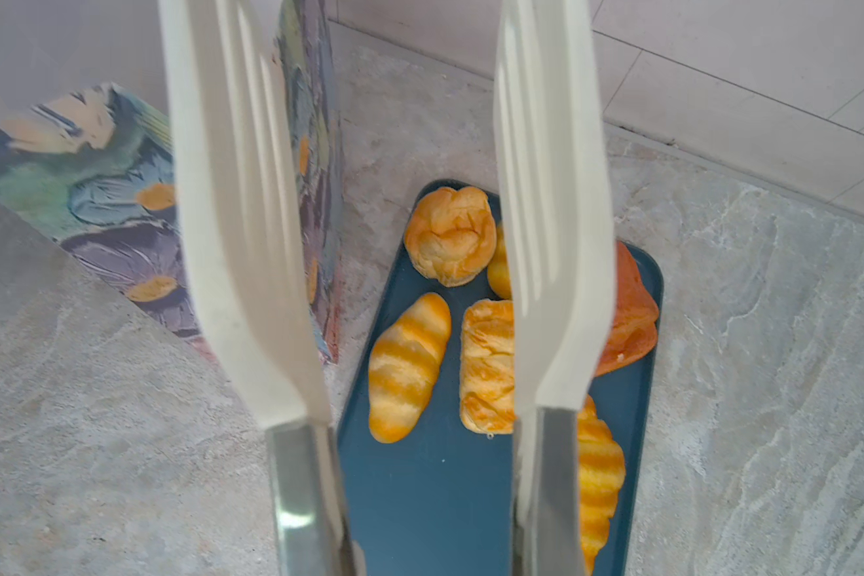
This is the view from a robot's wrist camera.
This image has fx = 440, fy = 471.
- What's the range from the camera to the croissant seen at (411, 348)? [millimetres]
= 373
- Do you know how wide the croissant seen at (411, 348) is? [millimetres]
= 60
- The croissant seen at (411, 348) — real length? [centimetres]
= 12.6
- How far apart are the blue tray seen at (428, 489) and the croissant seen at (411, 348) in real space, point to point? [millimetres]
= 116
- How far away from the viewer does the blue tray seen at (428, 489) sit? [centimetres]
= 38.3
